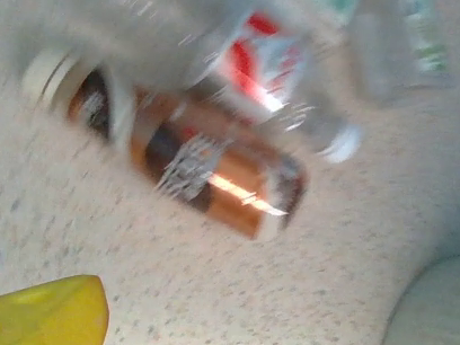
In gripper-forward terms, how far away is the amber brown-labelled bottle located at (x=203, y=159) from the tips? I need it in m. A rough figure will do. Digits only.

0.14

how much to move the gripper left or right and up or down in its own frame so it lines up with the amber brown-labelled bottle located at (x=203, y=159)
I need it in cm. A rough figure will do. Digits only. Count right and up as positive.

[-5, -4]

